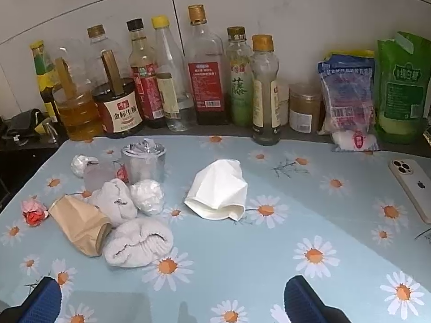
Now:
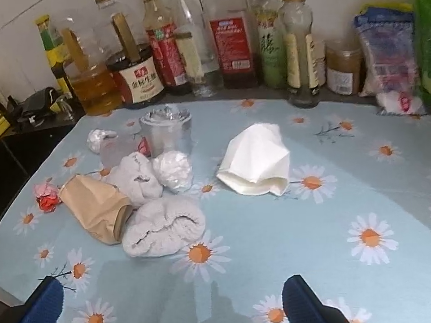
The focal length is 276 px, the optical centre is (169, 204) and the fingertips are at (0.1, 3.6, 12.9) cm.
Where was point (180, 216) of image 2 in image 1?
[153, 234]
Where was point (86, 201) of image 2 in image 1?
[73, 218]
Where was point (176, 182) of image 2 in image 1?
[149, 206]
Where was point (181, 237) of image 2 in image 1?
[152, 251]
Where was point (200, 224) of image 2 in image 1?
[169, 242]
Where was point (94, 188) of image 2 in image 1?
[79, 207]
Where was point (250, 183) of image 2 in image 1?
[212, 209]
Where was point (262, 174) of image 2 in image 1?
[223, 202]
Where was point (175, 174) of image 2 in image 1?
[149, 200]
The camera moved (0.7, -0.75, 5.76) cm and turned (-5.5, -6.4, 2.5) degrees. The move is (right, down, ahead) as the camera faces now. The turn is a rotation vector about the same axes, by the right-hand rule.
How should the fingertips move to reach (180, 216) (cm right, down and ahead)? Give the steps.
Same point in image 1: (153, 234)
Lens distortion: small
Without the rotation = (153, 234) rotated by (5.5, 6.4, -2.5) degrees = (185, 207)
Shift in y = 207 - 216 = -9 px, too small to triangulate
Depth by eye ≈ 27.8 cm
Right of the camera = (x - centre x) * depth / focal length = (180 - 169) * 27.8 / 276 = 1.1 cm
Down from the camera = (y - centre y) * depth / focal length = (216 - 204) * 27.8 / 276 = 1.2 cm
From the fingertips = (right, down, depth) - fingertips = (1.1, 1.2, 27.8) - (0.1, 3.6, 12.9) = (1.0, -2.4, 14.9) cm
Would closing now pinch that exact spot? no
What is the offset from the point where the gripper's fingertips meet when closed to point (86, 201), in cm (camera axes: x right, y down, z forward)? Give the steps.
Same point in image 1: (73, 218)
Lens distortion: too large to triangulate
Depth by eye ≈ 31.2 cm
Right of the camera ≈ -9.7 cm
Down from the camera ≈ -0.4 cm
From the fingertips = (right, down, depth) - fingertips = (-9.7, -0.4, 31.2) - (0.1, 3.6, 12.9) = (-9.8, -4.0, 18.3) cm
Would closing now pinch that exact spot? no
